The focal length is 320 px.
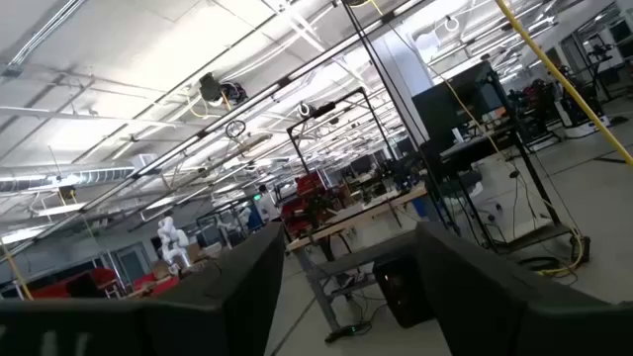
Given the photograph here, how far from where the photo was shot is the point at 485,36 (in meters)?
4.288

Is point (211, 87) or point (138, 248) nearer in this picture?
point (211, 87)

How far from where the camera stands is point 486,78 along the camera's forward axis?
7.663ft

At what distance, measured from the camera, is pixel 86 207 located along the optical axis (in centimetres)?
456.5

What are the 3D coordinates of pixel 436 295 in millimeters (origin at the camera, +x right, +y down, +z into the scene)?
(33, 32, 89)

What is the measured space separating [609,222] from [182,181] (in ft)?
16.301

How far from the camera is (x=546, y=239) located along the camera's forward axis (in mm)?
2358

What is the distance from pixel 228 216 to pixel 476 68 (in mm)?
3717

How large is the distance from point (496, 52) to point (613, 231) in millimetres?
3017

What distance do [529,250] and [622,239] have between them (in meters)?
0.547

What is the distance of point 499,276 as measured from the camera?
0.067 metres

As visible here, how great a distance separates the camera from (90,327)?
0.035m

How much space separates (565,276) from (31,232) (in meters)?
6.070

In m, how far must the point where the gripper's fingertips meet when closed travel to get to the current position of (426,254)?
0.027

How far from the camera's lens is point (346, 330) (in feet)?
8.526

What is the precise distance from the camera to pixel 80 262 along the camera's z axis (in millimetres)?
4675

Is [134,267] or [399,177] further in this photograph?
[134,267]

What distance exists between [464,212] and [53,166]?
187.32 inches

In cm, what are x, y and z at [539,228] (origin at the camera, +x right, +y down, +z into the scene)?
(179.1, 39.7, 255.2)

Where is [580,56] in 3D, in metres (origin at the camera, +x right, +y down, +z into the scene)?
(3.774, -1.771, 4.541)

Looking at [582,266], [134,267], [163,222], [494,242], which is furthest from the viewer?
[134,267]

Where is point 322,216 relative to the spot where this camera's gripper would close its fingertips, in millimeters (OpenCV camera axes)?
(40, 344, 3094)

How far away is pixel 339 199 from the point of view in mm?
3570

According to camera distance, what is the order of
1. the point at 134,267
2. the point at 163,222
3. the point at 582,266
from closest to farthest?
the point at 582,266 < the point at 163,222 < the point at 134,267

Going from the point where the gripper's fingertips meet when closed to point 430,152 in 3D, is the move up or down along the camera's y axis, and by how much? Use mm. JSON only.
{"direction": "up", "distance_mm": 237}

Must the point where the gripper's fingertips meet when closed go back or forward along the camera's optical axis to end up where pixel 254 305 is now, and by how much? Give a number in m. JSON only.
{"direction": "back", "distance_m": 0.038}

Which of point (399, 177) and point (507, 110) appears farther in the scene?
point (399, 177)
